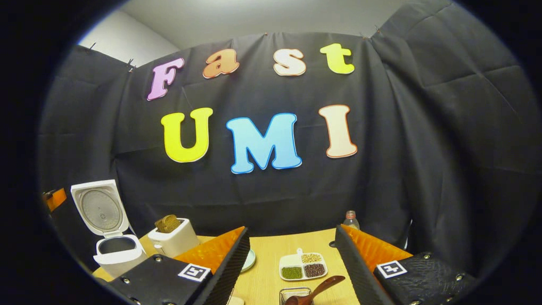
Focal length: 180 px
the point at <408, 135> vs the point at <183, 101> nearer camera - the point at <408, 135>
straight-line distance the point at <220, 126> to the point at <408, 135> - 0.93 m
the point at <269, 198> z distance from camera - 0.80 m
